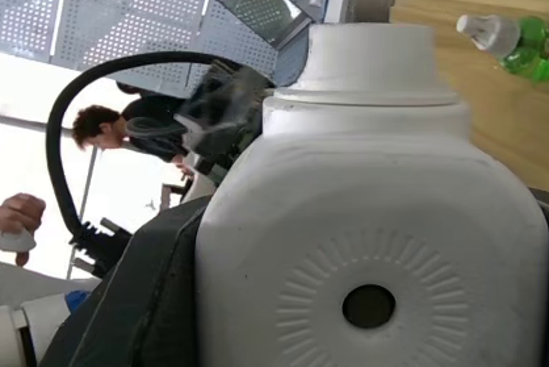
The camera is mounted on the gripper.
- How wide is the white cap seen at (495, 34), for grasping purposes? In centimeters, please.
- 2.4 centimeters
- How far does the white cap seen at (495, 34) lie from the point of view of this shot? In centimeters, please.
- 36.1 centimeters
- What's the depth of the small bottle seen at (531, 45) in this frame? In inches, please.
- 14.4 inches
